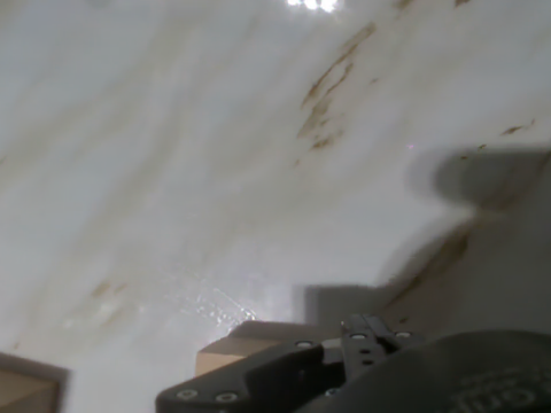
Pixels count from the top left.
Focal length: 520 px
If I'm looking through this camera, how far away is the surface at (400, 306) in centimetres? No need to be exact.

26 centimetres

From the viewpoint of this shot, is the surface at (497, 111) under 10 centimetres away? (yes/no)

no

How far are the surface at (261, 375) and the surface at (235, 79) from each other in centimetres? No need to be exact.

20 centimetres

